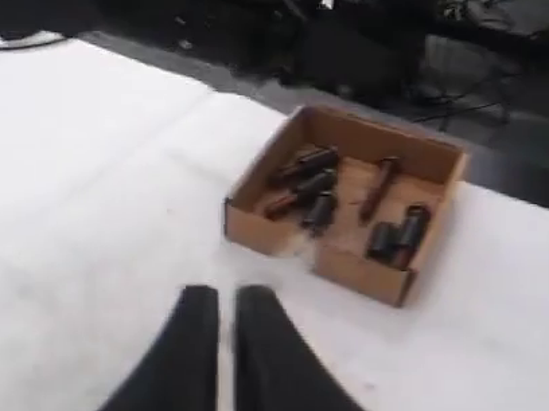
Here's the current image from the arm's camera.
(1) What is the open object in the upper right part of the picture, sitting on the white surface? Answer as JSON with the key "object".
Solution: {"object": "box"}
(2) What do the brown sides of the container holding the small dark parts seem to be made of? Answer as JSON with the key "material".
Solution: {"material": "cardboard"}
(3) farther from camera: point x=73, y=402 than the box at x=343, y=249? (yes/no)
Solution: no
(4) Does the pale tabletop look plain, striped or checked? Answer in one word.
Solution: Plain
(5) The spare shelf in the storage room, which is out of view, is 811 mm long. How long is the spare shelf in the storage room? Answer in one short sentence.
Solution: The spare shelf is 811 mm long.
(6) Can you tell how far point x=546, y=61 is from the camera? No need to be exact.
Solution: 2.19 metres
